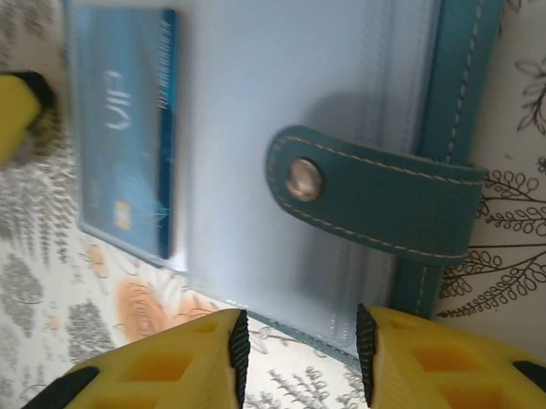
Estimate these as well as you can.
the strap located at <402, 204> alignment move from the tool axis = Right 2.1 centimeters; up 3.6 centimeters
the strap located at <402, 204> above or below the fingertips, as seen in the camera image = Above
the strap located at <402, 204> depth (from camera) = 7.6 centimeters
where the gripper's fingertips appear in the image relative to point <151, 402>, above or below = Above
